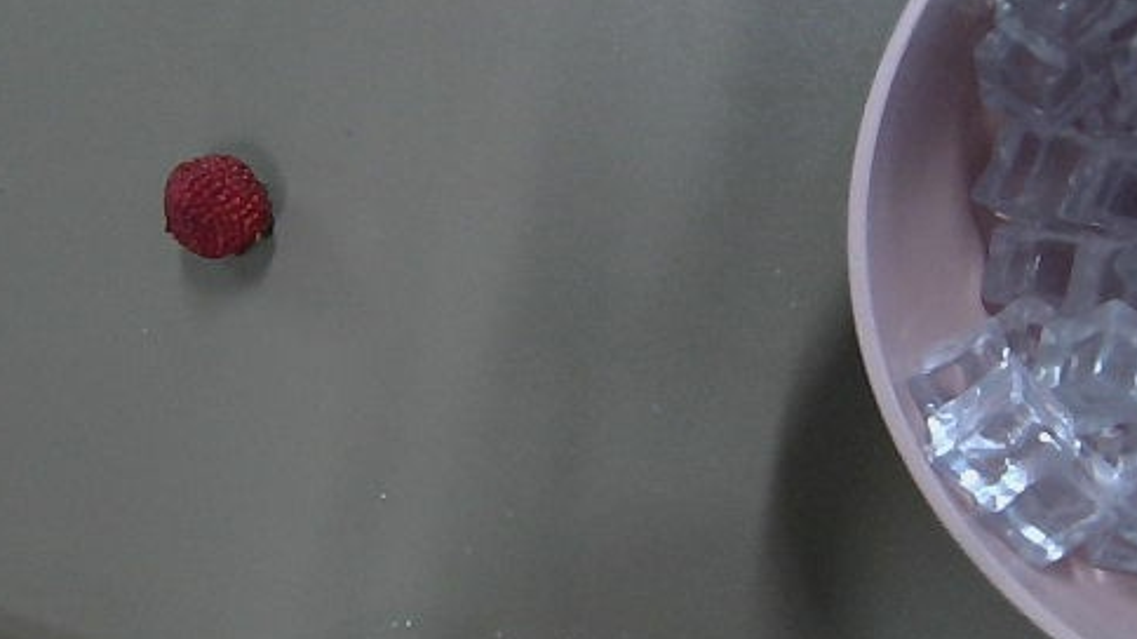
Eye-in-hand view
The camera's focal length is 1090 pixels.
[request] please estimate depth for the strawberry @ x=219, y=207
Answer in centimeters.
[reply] Roughly 32.3 cm.
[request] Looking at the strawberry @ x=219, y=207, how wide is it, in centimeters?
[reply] Roughly 3.2 cm.
